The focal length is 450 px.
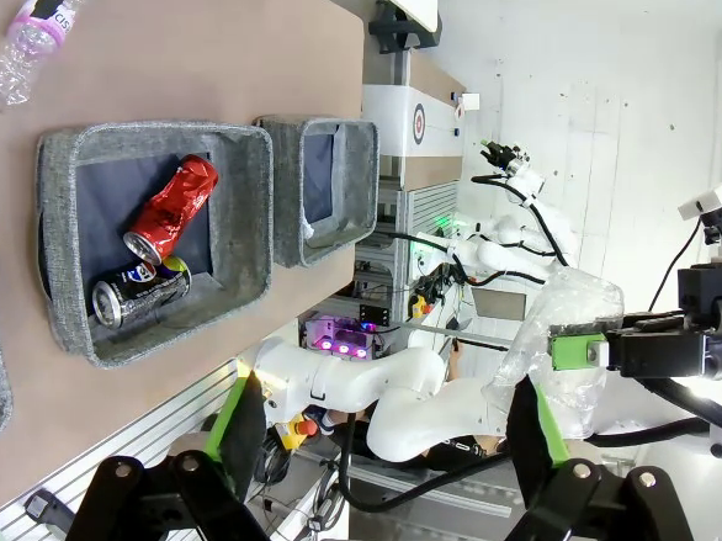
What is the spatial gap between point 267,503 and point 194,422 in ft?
1.283

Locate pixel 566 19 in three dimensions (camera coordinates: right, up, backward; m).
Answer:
(1.508, 1.866, -2.706)

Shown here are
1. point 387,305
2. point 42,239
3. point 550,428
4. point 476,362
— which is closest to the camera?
point 550,428

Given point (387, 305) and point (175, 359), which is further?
point (387, 305)

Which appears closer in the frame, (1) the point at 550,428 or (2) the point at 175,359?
(1) the point at 550,428

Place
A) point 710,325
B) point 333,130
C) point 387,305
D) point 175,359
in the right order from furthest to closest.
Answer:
point 387,305, point 333,130, point 175,359, point 710,325

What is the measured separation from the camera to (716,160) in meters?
2.476

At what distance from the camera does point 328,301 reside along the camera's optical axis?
2145 mm

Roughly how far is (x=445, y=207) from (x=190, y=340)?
206.8 cm

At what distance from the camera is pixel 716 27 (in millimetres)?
2118

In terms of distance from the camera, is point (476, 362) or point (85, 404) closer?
point (85, 404)

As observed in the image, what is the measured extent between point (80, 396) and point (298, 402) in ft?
1.869

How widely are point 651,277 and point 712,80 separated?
64.08 inches

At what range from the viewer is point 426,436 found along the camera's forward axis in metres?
0.772

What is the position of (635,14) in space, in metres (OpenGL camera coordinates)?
(1.981, 1.873, -2.434)

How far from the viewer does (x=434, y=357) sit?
907 millimetres

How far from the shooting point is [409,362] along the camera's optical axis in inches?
35.34

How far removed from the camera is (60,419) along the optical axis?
0.384 meters

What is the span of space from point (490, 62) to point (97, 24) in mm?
3319

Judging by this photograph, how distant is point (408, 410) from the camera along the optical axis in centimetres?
79.0

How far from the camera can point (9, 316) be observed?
323 millimetres

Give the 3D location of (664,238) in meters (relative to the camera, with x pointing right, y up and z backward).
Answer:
(2.326, 0.254, -2.883)

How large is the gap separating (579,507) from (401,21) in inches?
128.71
